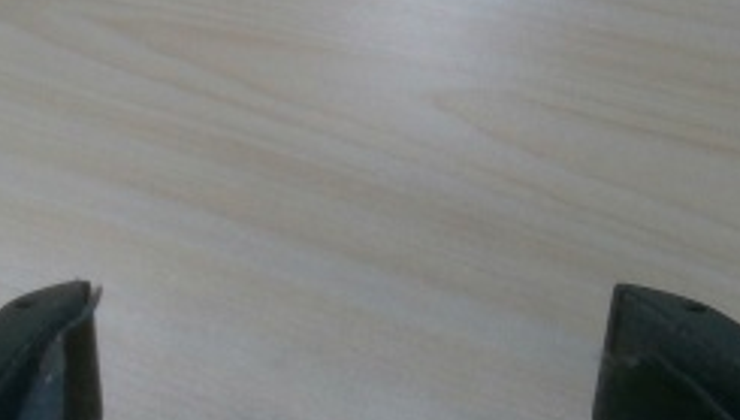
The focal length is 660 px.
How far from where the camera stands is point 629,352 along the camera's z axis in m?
0.090

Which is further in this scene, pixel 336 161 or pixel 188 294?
pixel 336 161

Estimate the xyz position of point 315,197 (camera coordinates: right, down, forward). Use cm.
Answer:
(-1.3, -0.3, 15.7)

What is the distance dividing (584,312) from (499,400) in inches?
1.11

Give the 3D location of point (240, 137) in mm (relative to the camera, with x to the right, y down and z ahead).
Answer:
(-33, -18, 166)

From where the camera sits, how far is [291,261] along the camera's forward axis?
146mm

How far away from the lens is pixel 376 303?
0.464 ft

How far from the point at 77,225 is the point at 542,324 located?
0.349 feet

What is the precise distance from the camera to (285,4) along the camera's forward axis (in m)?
0.196

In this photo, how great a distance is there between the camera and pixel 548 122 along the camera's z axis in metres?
0.176

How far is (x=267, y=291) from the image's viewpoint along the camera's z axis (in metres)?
0.141

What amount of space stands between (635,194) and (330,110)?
0.251ft

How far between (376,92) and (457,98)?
2.1 cm

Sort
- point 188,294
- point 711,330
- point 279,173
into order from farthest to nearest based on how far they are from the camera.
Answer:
1. point 279,173
2. point 188,294
3. point 711,330

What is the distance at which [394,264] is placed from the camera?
0.148m

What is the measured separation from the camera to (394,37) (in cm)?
19.1

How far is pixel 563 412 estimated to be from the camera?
132 mm

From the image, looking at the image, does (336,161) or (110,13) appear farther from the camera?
(110,13)

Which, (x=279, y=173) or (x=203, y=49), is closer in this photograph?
(x=279, y=173)

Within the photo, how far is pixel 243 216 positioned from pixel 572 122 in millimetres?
87

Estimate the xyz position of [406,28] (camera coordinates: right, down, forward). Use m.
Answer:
(0.009, -0.051, 0.193)

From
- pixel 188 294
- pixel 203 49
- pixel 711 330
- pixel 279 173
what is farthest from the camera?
pixel 203 49

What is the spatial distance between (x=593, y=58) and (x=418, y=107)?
0.052 m
